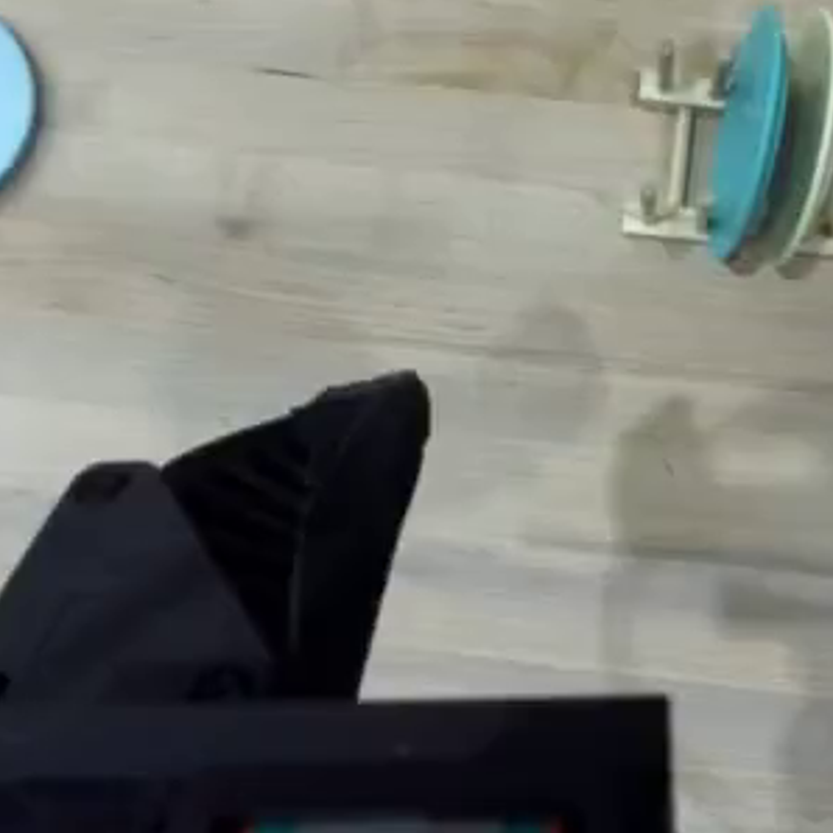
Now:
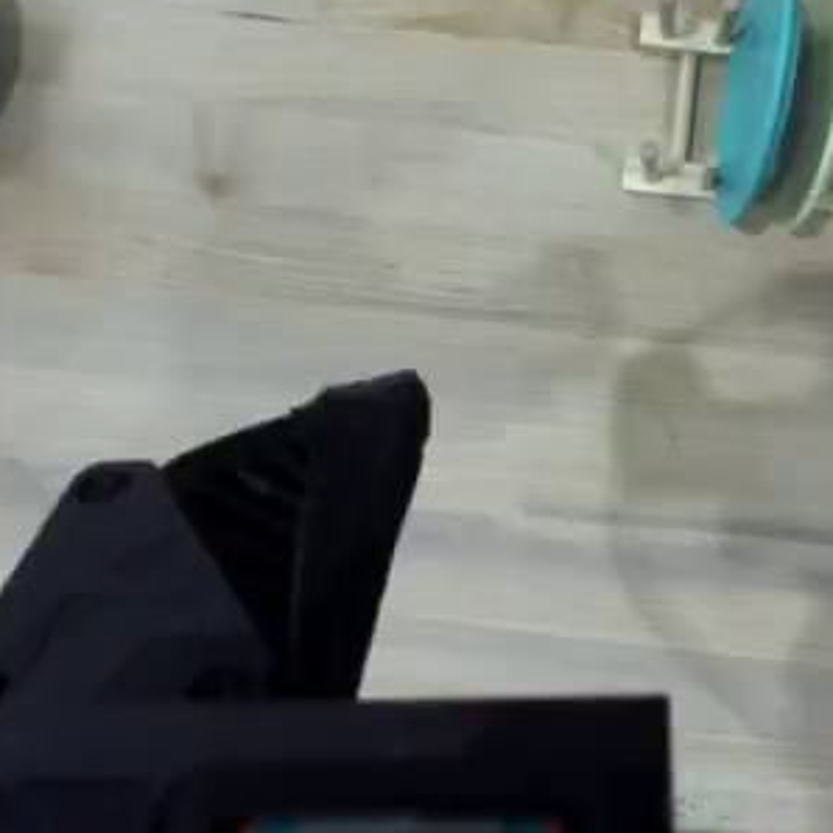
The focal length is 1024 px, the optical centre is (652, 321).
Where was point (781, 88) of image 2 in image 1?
[769, 125]
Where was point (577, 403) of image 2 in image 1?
[575, 437]
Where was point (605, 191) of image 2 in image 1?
[605, 236]
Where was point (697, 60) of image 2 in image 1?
[692, 113]
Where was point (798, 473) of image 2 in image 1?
[788, 505]
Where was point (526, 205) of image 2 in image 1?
[530, 248]
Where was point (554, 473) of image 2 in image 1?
[553, 505]
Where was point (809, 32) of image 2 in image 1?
[796, 82]
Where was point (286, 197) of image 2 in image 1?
[302, 239]
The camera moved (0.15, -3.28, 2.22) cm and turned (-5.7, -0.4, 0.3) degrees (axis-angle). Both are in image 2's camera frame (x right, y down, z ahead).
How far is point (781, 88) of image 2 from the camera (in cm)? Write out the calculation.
Match in image 1: (769, 125)
Lens distortion: small
Corrected for the turn = (769, 125) rotated by (5.7, 0.4, -0.3) degrees = (778, 16)
Disparity in y = 16 − 88 = -72 px
Pixels from centre = 16 − 321 = -305 px
Depth = (focal length × move down − pixels from centre × move ahead) ÷ disparity = (1024 × (-3.28) − (-305) × 2.22) ÷ (-72) = (-3358.72 − (-677.1)) ÷ (-72) = -2681.62 ÷ (-72) = 37.2 cm
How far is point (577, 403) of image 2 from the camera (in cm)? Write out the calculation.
Match in image 1: (575, 437)
Lens distortion: small
Corrected for the turn = (575, 437) rotated by (5.7, 0.4, -0.3) degrees = (583, 335)
Disparity in y = 335 − 403 = -68 px
Pixels from centre = 335 − 321 = 14 px
Depth = (focal length × move down − pixels from centre × move ahead) ÷ disparity = (1024 × (-3.28) − 14 × 2.22) ÷ (-68) = (-3358.72 − 31.08) ÷ (-68) = -3389.8 ÷ (-68) = 49.9 cm
